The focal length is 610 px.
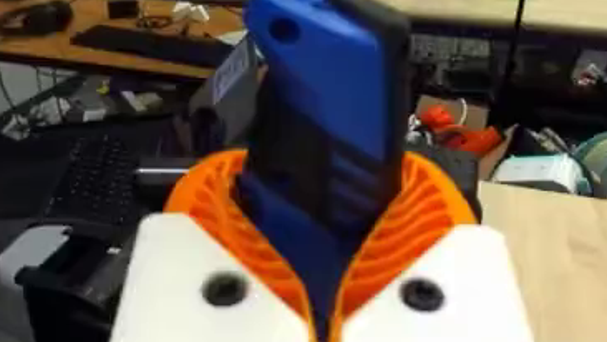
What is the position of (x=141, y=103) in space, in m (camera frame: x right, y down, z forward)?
(-0.777, -0.325, 2.897)

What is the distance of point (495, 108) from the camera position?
2181 millimetres

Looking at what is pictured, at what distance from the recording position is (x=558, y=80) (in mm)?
2362

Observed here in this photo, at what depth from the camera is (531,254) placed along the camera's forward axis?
73.9cm

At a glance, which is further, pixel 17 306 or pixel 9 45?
pixel 9 45

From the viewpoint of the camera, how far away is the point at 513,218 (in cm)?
80.3

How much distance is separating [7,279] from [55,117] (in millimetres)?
2646

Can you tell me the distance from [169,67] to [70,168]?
0.631 meters

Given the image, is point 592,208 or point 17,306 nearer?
point 17,306

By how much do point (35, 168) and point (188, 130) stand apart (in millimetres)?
236

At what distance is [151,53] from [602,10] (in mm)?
1583

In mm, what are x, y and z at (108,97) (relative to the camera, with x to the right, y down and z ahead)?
(-966, -368, 2983)

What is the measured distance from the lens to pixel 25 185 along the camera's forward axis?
2.751 ft

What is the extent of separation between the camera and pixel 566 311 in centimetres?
66.1

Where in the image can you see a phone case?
[320,115]

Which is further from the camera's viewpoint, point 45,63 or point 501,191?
point 45,63

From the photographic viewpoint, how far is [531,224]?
793 millimetres

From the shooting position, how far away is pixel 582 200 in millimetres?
850
